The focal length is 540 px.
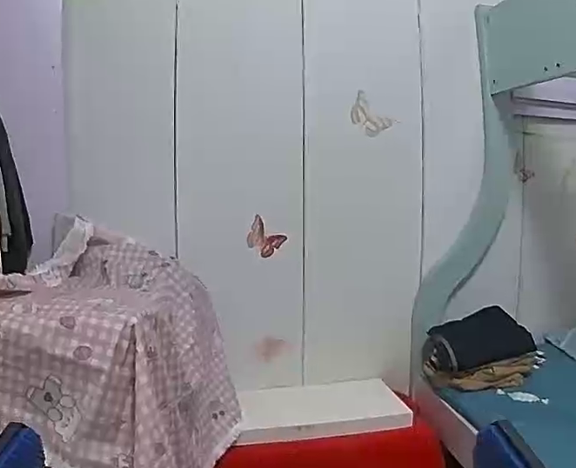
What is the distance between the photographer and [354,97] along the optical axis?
1.708m

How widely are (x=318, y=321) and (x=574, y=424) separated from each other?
87.7cm

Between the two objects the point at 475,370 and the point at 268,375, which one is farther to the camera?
the point at 268,375

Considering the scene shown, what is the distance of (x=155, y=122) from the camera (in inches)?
63.74

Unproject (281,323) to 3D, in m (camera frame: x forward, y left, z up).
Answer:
(1.734, 0.020, -0.289)

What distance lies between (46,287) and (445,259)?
125.5cm

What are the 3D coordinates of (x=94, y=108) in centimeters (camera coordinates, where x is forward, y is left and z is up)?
(158.2, 59.9, 40.2)

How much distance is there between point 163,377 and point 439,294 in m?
1.092

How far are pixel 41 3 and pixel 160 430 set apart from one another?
1.332 meters

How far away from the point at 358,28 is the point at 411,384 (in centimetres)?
122.9

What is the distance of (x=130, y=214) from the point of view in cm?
162.8

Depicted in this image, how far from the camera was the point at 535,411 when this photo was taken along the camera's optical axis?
4.416 ft

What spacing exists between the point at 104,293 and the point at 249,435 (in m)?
0.591

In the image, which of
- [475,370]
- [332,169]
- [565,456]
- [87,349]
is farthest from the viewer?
[332,169]

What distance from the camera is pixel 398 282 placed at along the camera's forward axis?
70.16 inches

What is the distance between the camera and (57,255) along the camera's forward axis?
144.1 cm

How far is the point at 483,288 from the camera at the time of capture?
181.3 cm

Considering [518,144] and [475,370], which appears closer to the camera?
[475,370]

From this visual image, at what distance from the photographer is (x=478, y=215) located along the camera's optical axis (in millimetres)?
1775

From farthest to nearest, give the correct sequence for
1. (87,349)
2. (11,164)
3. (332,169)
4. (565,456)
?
1. (332,169)
2. (11,164)
3. (565,456)
4. (87,349)

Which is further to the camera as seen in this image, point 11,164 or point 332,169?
point 332,169

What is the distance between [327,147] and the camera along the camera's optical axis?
1709mm

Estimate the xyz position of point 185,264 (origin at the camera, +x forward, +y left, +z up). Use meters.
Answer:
(1.670, 0.320, -0.093)
